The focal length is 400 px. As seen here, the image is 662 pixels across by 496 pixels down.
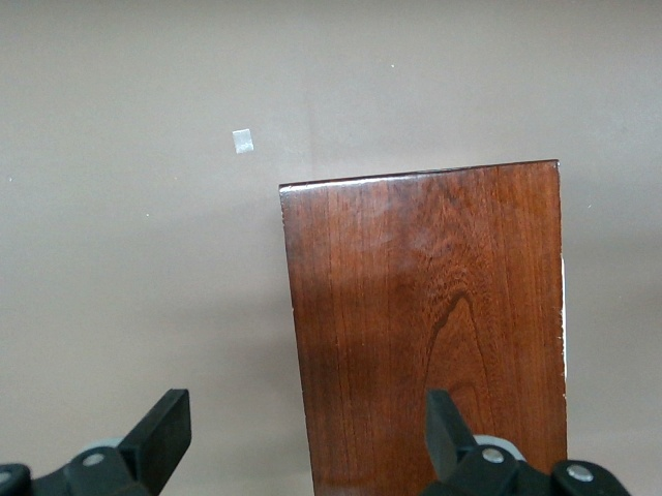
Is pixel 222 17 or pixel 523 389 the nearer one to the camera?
pixel 523 389

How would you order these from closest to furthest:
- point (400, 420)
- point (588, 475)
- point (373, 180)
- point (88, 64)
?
point (588, 475) → point (373, 180) → point (400, 420) → point (88, 64)

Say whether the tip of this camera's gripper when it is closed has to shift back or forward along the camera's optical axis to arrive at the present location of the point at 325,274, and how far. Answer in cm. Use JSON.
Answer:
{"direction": "forward", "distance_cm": 19.7}

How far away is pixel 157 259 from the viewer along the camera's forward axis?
0.559 metres

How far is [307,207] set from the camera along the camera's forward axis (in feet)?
1.162

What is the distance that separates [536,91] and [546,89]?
0.60 inches

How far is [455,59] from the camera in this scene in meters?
0.550

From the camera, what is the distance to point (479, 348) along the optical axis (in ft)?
1.242

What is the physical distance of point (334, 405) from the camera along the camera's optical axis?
37.7 cm

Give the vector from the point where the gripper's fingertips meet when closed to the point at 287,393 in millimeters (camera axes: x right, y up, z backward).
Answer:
(-59, -146, -428)

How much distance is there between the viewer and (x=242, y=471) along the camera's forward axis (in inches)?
23.71

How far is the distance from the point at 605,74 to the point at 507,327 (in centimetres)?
43.4

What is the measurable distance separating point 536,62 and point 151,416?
2.083 ft

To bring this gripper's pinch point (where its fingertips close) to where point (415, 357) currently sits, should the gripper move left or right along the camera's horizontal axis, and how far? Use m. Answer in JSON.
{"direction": "right", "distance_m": 0.086}

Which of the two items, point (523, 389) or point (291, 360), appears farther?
point (291, 360)

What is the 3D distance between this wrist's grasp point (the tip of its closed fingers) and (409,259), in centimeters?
22.2

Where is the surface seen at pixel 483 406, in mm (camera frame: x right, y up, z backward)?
(144, -149, -386)

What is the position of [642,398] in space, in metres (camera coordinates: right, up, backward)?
(0.486, -0.230, -0.625)

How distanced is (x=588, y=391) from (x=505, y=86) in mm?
480

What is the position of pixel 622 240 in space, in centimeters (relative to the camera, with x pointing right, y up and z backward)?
(43.1, 1.8, -59.4)

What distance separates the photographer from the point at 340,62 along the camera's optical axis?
542 mm

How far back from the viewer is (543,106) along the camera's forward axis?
565 millimetres

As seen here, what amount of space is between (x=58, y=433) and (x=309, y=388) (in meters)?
0.452

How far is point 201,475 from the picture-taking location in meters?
0.599

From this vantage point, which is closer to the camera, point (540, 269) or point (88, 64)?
point (540, 269)

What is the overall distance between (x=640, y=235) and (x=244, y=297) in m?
0.594

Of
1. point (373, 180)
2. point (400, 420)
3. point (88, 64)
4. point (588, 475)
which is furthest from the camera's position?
point (88, 64)
